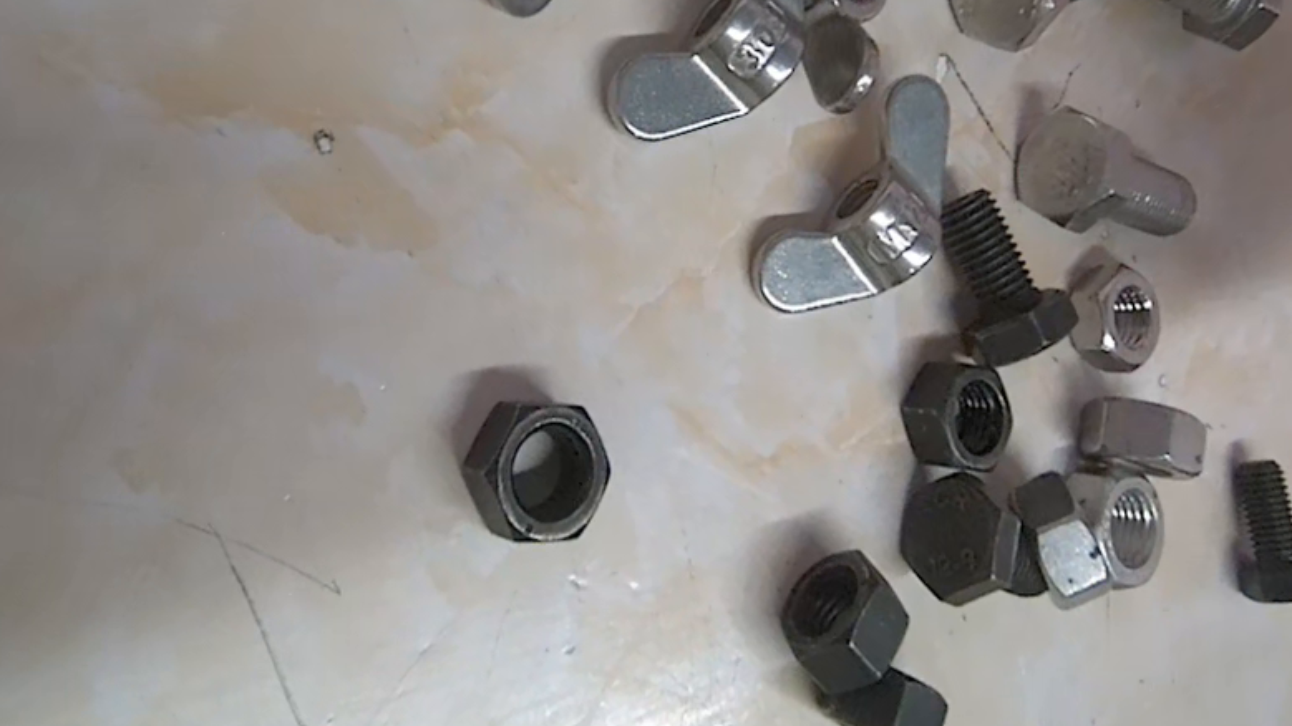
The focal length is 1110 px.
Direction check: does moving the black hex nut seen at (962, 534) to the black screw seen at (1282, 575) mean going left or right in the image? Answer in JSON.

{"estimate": "right"}

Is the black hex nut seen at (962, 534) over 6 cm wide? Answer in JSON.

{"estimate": false}

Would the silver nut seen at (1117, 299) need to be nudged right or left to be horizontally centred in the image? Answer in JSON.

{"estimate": "left"}

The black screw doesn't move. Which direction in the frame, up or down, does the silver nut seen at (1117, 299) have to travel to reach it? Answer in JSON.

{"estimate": "down"}

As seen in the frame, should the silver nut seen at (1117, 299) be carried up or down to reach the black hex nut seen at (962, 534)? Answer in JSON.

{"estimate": "down"}

